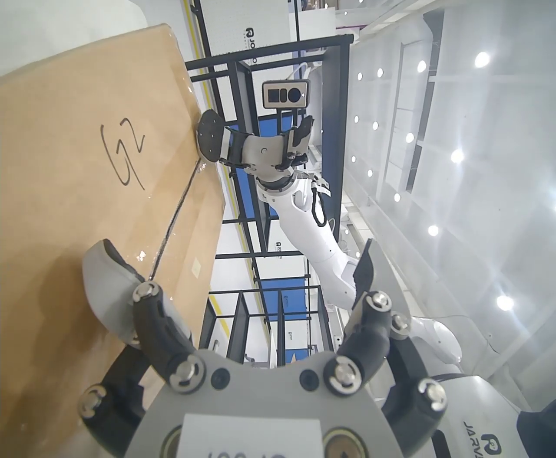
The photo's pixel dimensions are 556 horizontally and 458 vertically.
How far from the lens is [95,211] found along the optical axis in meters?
0.107

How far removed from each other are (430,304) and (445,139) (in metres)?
3.291

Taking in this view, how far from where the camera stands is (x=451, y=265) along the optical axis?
391.0 cm

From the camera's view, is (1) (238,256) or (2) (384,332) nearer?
(2) (384,332)

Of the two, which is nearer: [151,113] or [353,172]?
[151,113]

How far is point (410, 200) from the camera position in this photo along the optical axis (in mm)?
4588

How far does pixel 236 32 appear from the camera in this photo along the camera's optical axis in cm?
213.9

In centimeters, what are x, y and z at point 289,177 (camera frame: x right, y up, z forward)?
(3.8, 8.8, 33.3)

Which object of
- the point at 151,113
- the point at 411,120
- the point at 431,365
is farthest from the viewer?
the point at 411,120

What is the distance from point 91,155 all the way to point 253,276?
12.459 ft

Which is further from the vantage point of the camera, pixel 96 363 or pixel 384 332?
pixel 96 363

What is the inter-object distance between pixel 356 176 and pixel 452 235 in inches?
103.51

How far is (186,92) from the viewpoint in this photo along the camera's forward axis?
0.717ft

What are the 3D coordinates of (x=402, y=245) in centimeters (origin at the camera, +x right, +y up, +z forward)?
(321.3, -29.4, 481.3)

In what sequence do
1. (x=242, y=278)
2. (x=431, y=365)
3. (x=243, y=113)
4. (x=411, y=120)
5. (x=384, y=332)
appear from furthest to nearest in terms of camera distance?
(x=411, y=120) > (x=242, y=278) > (x=243, y=113) > (x=431, y=365) > (x=384, y=332)

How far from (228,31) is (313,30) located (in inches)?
58.23

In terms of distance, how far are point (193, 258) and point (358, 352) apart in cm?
19.3

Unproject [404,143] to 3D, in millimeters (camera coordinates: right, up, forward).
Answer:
(2879, 1857, 4182)

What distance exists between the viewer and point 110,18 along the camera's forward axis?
1.003 ft

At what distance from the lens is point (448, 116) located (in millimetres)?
3380

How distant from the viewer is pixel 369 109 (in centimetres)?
475.9

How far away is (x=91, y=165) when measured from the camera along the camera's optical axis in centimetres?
10.4

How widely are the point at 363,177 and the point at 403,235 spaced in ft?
5.832
